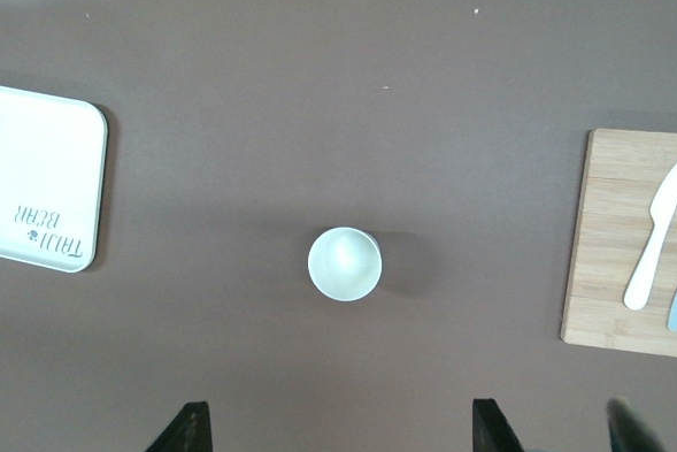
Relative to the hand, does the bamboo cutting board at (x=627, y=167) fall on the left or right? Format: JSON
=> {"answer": "right"}
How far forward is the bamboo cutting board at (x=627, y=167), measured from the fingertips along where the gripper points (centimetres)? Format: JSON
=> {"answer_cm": 31.7}
